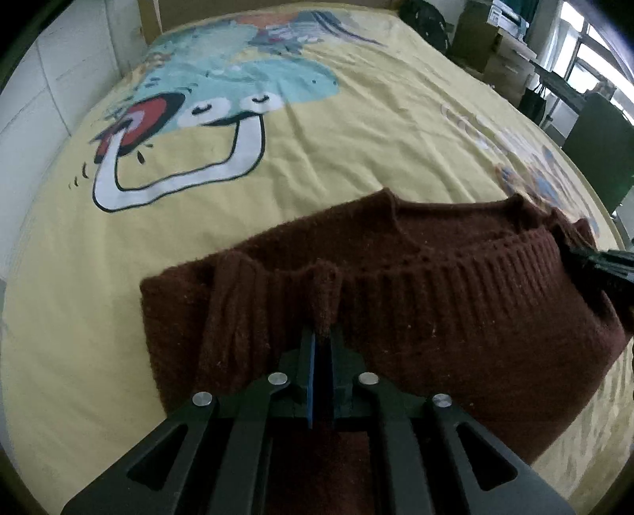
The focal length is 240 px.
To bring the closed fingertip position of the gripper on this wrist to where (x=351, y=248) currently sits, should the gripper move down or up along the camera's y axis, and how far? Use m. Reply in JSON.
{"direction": "up", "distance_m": 0.046}

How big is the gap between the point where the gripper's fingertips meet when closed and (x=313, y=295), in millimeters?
20

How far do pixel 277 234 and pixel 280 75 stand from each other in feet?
1.251

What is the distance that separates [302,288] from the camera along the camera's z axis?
142 mm

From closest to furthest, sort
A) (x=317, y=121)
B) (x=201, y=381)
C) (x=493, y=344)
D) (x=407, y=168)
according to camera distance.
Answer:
1. (x=201, y=381)
2. (x=493, y=344)
3. (x=407, y=168)
4. (x=317, y=121)

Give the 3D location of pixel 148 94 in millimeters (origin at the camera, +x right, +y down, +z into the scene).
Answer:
(-370, -377, 331)

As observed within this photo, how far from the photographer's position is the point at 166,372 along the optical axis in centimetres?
11.2

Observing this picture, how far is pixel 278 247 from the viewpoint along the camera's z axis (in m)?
0.158

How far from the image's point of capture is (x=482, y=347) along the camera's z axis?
13.2 centimetres

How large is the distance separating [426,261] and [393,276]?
0.032m

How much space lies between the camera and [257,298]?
0.142 m

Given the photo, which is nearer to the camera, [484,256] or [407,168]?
[484,256]

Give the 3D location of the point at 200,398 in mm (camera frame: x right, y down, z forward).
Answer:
(-39, 43, 65)

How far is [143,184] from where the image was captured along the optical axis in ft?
0.677

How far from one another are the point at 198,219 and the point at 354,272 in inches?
5.30

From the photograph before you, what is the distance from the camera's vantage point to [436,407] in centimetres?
6.0

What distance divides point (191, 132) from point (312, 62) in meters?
0.343

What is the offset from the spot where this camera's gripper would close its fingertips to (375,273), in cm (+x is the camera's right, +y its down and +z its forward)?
(3.6, -3.0, 2.1)

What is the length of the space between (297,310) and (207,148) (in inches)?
8.38

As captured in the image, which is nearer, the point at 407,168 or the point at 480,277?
the point at 480,277

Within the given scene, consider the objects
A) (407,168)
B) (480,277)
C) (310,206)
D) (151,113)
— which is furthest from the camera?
(151,113)

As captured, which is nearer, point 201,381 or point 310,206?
point 201,381

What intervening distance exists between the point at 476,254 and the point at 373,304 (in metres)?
0.101

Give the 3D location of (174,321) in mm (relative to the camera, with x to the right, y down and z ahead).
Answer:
(-84, 32, 122)

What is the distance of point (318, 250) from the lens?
0.524 feet

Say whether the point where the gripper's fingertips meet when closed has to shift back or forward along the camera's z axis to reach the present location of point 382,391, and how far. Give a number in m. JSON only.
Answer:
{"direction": "back", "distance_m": 0.061}

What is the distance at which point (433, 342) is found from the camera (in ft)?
0.437
